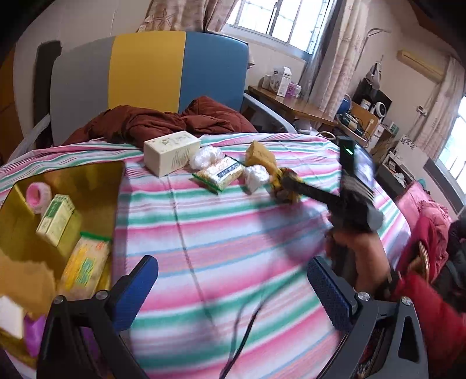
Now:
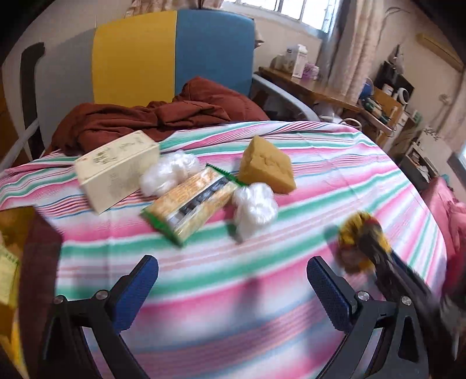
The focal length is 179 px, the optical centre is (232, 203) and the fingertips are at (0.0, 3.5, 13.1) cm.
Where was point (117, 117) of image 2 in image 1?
[159, 120]
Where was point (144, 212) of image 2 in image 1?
[193, 176]
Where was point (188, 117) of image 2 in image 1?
[208, 126]
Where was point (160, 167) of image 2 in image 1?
[204, 152]
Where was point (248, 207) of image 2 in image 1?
[254, 173]
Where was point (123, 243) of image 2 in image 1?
[181, 192]
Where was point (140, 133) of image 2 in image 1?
[185, 132]
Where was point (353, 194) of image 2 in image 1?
[317, 180]
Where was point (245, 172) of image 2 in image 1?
[250, 159]
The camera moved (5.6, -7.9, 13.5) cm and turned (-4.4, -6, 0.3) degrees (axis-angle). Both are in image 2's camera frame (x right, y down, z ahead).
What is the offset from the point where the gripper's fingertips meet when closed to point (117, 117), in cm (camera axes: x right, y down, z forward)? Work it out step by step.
In image 1: (159, 120)
Lens distortion: too large to triangulate
Estimated depth ≈ 21.9 cm
Right of the camera ≈ -18.4 cm
Down from the camera ≈ -13.8 cm
From the fingertips = (right, down, depth) - fingertips = (-18.4, -13.8, 21.9) - (0.0, 3.5, 13.1) = (-18.4, -17.3, 8.8) cm
Between the fingers? no
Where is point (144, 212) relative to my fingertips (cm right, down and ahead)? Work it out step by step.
In image 1: (193, 176)
Lens distortion: too large to triangulate
Estimated depth ≈ 16.6 cm
Right of the camera ≈ -8.9 cm
Down from the camera ≈ 0.8 cm
From the fingertips = (right, down, depth) - fingertips = (-8.9, 0.8, 16.6) - (0.0, 3.5, 13.1) = (-8.9, -2.7, 3.5) cm
Between the fingers? no
